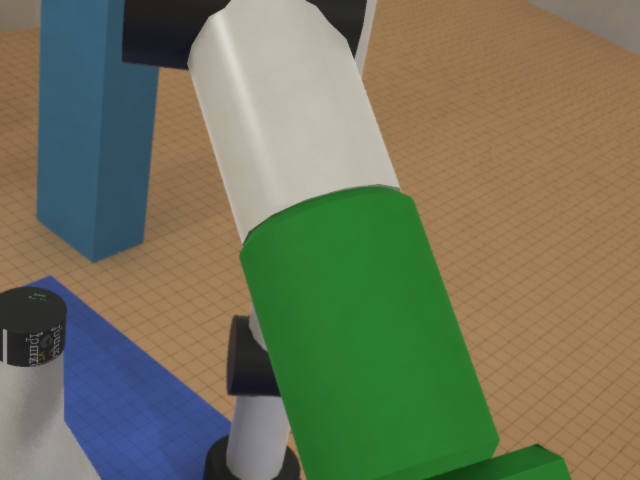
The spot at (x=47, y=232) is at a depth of 81.7 inches.
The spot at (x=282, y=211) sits 8.7 inches from the camera.
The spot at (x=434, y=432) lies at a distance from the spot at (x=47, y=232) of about 77.5 inches.
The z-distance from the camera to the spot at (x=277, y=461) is 27.1 inches.
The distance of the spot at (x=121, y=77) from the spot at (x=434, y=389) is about 66.6 inches.
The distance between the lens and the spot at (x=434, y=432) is 8.0 inches.
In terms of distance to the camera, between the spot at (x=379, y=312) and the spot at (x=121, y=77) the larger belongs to the spot at (x=121, y=77).
